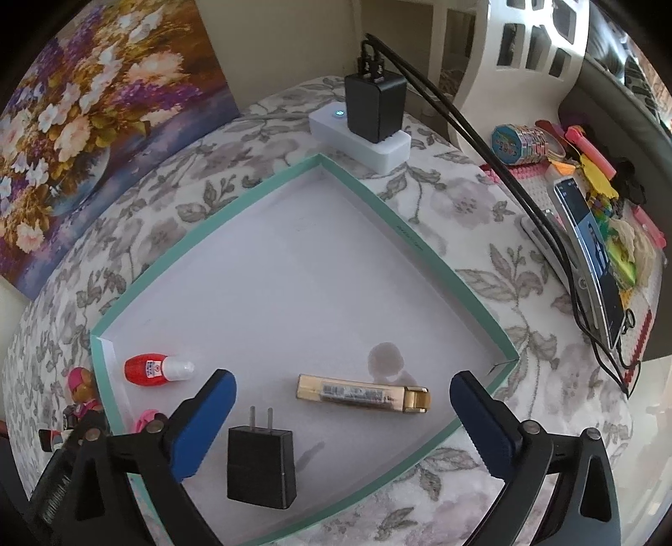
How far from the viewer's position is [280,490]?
0.385 ft

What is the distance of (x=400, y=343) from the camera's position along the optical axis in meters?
0.172

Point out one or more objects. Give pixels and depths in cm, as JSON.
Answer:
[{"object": "black charger", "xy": [261, 466], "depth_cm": 12.4}]

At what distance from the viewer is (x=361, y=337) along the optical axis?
176 millimetres

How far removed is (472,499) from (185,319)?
269mm

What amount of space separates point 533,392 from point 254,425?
0.213 meters

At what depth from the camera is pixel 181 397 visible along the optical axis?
16.7cm

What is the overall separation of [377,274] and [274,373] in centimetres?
10.4

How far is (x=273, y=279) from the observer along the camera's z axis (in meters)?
0.196

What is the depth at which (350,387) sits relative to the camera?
0.146 metres

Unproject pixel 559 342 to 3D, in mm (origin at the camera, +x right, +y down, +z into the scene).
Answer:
(188, 41, 160)

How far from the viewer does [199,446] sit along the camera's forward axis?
0.069m

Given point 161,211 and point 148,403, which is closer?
point 148,403

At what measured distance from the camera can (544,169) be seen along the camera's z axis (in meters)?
0.253

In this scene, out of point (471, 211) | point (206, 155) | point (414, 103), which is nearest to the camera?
point (471, 211)

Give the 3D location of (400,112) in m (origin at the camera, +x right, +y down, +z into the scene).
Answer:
(0.055, -0.168, 0.189)

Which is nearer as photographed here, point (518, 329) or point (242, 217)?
point (518, 329)

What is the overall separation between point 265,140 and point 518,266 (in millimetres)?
311
